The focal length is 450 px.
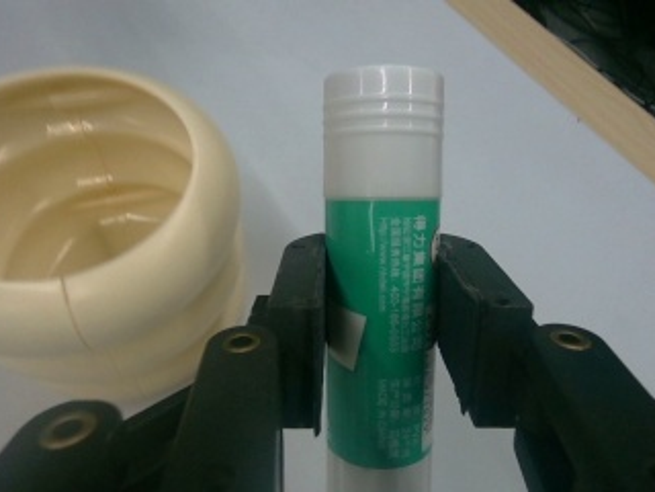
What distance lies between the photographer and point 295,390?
75mm

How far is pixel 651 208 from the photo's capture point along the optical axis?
286 mm

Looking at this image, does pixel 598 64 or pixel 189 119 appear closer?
pixel 189 119

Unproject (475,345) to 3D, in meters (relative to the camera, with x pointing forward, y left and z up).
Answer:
(0.075, -0.025, -0.017)

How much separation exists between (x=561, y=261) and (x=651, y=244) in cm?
6.7

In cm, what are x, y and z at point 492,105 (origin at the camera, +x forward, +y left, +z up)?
(31.6, -11.9, 10.1)

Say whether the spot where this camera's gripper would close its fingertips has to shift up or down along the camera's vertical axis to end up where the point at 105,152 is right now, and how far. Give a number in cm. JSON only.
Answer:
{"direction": "up", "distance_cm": 4.4}

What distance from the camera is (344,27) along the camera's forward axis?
0.341 metres

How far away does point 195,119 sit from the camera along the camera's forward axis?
0.155 meters

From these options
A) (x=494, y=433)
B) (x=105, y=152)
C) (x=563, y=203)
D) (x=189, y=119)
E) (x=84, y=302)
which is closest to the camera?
(x=84, y=302)

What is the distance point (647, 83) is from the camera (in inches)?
54.62

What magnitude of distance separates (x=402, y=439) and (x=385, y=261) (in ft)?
0.125

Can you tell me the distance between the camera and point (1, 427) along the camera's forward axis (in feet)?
0.605

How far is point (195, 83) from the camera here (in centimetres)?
29.2

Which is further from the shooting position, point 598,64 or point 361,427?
point 598,64

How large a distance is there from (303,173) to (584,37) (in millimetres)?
1639

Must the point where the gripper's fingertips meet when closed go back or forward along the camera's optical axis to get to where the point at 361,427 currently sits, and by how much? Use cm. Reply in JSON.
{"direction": "back", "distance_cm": 1.8}

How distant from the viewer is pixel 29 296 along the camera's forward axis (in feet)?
0.388

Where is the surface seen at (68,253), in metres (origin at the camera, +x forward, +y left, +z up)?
(0.203, 0.116, -0.003)

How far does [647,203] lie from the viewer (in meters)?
0.286

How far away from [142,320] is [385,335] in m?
0.077

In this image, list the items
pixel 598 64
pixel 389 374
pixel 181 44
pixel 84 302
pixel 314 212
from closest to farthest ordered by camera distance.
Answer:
pixel 389 374 < pixel 84 302 < pixel 314 212 < pixel 181 44 < pixel 598 64

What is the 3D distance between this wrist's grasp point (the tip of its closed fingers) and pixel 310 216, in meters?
0.143

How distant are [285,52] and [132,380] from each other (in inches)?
9.59

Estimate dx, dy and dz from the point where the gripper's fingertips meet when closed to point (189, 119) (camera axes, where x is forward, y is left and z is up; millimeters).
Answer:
(41, 59, 49)

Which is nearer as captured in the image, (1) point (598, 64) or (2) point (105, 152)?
(2) point (105, 152)

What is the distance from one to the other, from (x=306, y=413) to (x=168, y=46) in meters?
0.302
